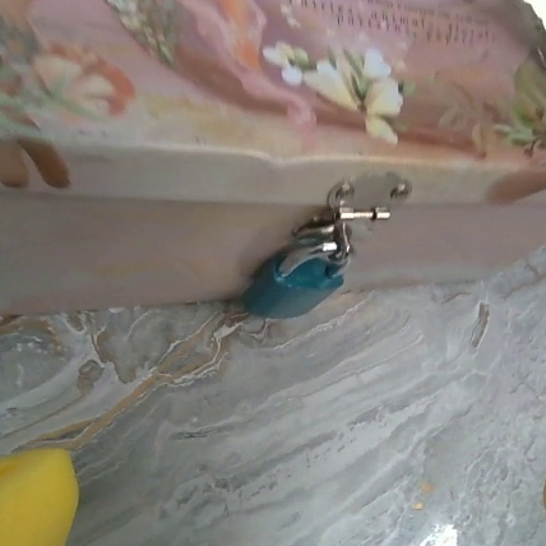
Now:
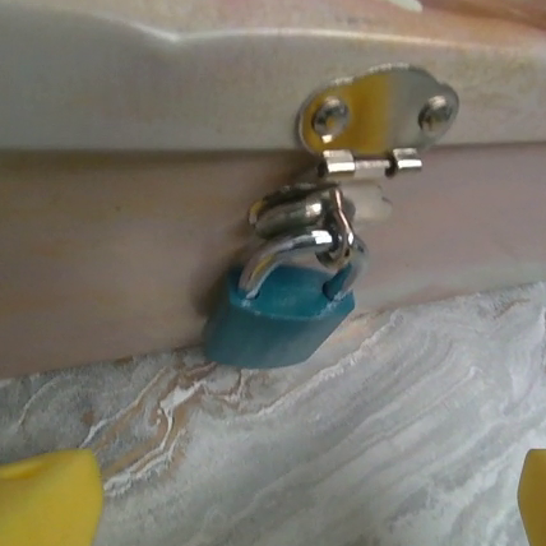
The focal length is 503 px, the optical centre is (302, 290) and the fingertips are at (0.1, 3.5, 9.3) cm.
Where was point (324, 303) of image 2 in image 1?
[325, 279]
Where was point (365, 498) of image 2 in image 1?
[337, 408]
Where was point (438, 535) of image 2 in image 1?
[381, 437]
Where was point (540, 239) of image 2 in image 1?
[475, 254]
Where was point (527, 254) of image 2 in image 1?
[470, 261]
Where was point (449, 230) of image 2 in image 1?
[410, 244]
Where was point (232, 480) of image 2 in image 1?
[256, 386]
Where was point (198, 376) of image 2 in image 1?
[237, 319]
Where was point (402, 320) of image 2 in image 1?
[376, 297]
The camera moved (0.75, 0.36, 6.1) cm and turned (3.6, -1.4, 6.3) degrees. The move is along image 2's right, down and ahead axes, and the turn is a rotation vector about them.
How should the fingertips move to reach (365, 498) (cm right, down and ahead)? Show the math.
In image 1: (337, 408)
Lens distortion: small
Without the rotation = (337, 408) rotated by (-3.6, 1.4, -6.3) degrees = (365, 437)
Disparity in y = 437 - 498 = -61 px
Pixels from centre = 437 - 290 = 147 px
Depth = (focal length * move down - pixels from centre * move ahead) / disparity = (503 * 0.36 - 147 * 6.1) / (-61) = (181.08 - 896.7) / (-61) = -715.62 / (-61) = 11.7 cm
Right of the camera = (x - centre x) * depth / focal length = (365 - 302) * 11.7 / 503 = 1.5 cm
Down from the camera = (y - centre y) * depth / focal length = (498 - 290) * 11.7 / 503 = 4.8 cm
From the fingertips = (right, down, depth) - fingertips = (1.5, 4.8, 11.7) - (0.1, 3.5, 9.3) = (1.4, 1.3, 2.4) cm
Would closing now pinch that exact spot? no
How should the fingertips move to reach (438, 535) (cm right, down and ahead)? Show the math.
In image 1: (381, 437)
Lens distortion: small
Without the rotation = (381, 437) rotated by (-3.6, 1.4, -6.3) degrees = (413, 462)
Disparity in y = 462 - 535 = -73 px
Pixels from centre = 462 - 290 = 172 px
Depth = (focal length * move down - pixels from centre * move ahead) / disparity = (503 * 0.36 - 172 * 6.1) / (-73) = (181.08 - 1049.2) / (-73) = -868.12 / (-73) = 11.9 cm
Right of the camera = (x - centre x) * depth / focal length = (438 - 302) * 11.9 / 503 = 3.2 cm
Down from the camera = (y - centre y) * depth / focal length = (535 - 290) * 11.9 / 503 = 5.8 cm
From the fingertips = (right, down, depth) - fingertips = (3.2, 5.8, 11.9) - (0.1, 3.5, 9.3) = (3.1, 2.3, 2.6) cm
Would closing now pinch that exact spot? no
